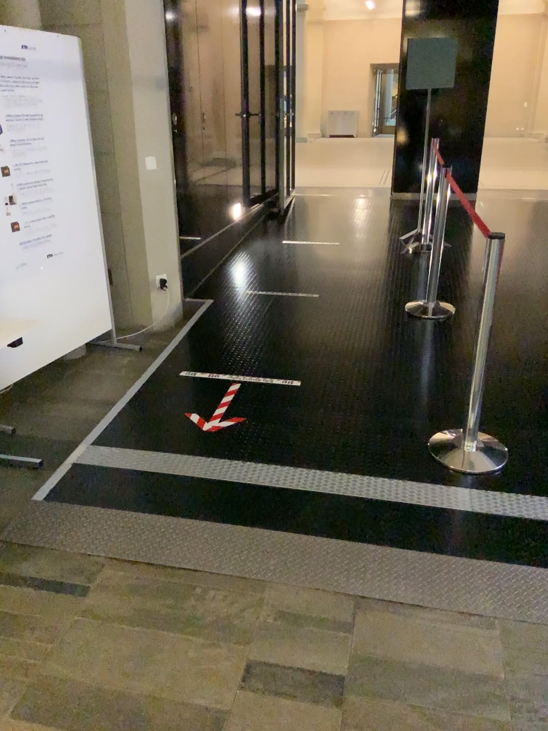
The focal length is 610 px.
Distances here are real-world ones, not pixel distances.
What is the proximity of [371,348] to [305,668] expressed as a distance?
95.9 inches

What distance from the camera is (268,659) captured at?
1826mm

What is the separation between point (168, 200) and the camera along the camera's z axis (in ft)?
14.2

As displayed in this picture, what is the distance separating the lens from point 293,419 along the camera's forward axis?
3.10 m

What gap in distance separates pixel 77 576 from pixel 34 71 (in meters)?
2.60

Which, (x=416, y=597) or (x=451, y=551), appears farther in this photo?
(x=451, y=551)

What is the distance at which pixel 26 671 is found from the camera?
1804mm

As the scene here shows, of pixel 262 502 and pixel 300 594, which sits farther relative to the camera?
pixel 262 502

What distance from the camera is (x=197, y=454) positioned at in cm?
283

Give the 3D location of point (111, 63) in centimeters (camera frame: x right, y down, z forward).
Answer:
(-104, -189, 389)

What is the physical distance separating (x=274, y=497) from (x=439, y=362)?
1.56m

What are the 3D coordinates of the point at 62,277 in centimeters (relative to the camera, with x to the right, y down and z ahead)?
(-127, -48, 365)

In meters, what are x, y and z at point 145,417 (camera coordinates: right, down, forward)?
(-0.67, 0.31, 3.17)

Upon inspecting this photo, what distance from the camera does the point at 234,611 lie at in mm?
2004

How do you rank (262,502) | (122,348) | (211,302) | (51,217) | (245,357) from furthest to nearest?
(211,302)
(122,348)
(245,357)
(51,217)
(262,502)

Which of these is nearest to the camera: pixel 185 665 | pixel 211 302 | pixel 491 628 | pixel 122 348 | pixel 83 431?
pixel 185 665

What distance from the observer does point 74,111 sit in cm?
359

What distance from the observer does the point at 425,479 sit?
2623mm

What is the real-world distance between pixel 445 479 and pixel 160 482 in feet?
4.08

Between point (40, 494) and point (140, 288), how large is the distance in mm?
2112

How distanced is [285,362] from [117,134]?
1917 mm

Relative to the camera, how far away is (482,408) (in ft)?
10.3

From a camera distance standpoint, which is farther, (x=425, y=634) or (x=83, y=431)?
(x=83, y=431)
